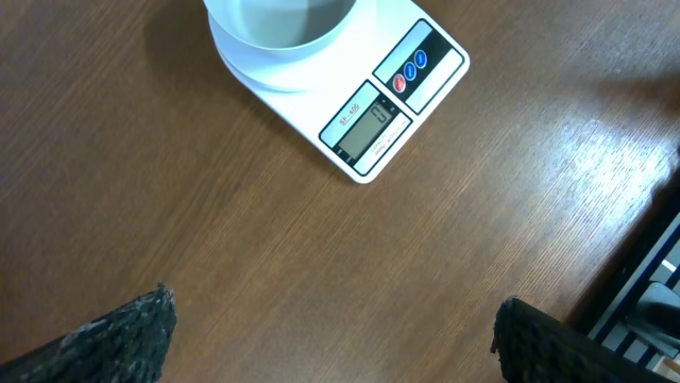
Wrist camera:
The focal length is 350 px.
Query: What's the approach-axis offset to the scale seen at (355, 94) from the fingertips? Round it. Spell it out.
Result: Nine inches.
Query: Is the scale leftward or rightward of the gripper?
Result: Right.
